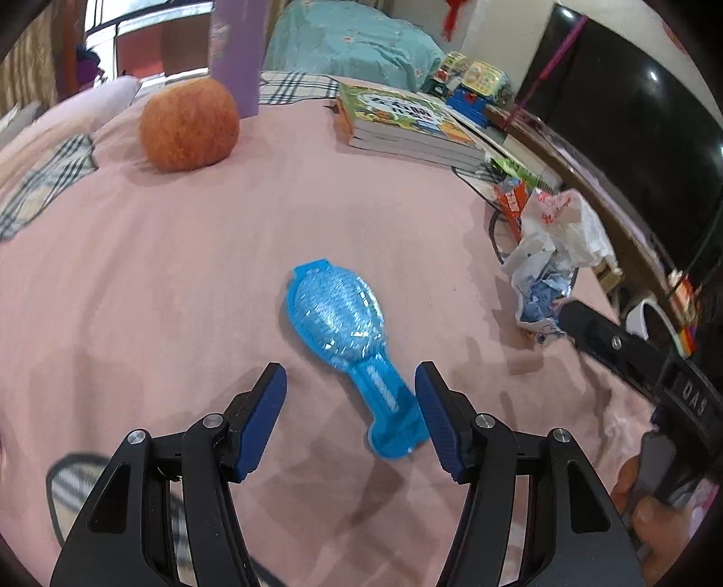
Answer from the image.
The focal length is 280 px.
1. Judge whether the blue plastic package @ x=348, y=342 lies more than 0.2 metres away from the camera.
No.
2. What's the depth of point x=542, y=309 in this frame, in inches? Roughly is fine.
Roughly 6 inches.
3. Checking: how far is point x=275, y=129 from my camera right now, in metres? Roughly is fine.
Roughly 0.25 metres.
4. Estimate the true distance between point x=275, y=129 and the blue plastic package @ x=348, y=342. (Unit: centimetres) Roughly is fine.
Roughly 24 centimetres.
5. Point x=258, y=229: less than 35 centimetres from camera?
Yes.
